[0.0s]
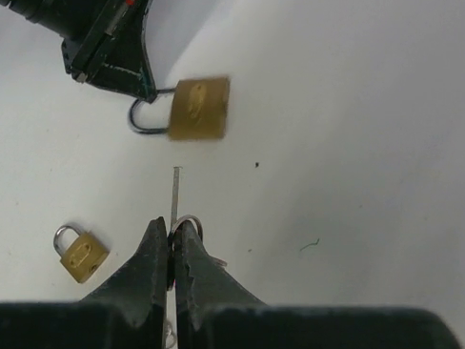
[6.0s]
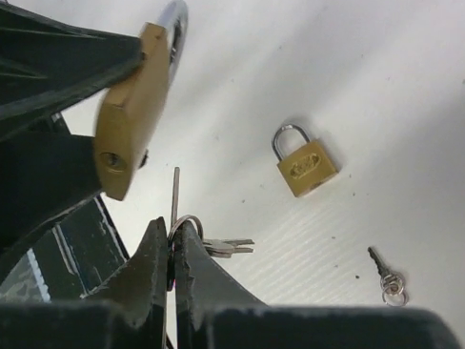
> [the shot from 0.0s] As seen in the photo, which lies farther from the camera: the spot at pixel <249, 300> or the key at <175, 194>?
It would be the key at <175, 194>.
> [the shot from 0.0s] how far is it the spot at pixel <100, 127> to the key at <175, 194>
Straight line: 12.0 centimeters.
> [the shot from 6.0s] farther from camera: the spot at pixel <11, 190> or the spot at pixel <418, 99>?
the spot at pixel <418, 99>
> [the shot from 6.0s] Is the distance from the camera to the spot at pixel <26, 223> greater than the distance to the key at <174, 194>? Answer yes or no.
no
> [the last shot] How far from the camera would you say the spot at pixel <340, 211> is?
Depth: 31.8 centimeters.
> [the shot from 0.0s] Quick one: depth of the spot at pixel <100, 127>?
Somewhere near 42.0 centimeters.
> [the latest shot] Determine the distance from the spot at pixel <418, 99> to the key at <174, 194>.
~20.8 centimeters
